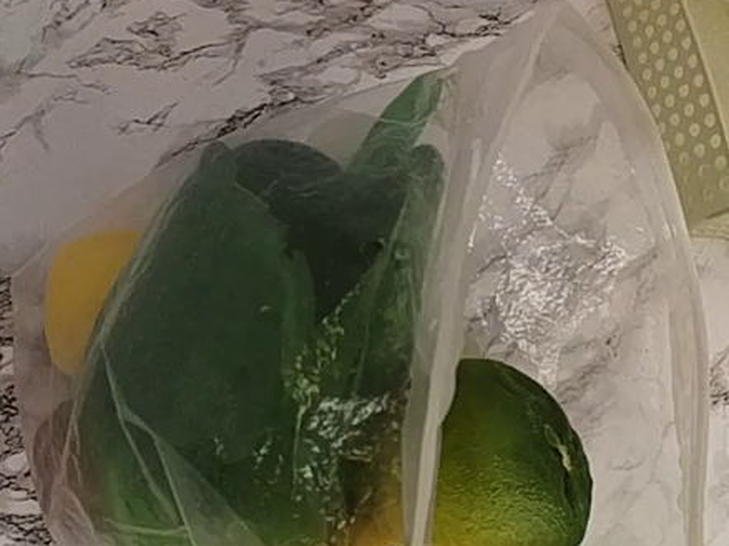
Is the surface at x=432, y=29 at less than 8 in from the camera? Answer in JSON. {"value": false}
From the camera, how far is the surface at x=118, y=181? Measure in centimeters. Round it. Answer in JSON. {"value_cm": 28}
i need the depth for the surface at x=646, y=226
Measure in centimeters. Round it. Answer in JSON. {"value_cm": 35}
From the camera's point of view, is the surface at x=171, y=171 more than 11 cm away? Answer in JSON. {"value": true}
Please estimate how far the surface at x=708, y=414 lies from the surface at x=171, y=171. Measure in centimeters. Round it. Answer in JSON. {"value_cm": 38}
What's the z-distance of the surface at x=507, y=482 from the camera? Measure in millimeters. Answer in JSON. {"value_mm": 131}
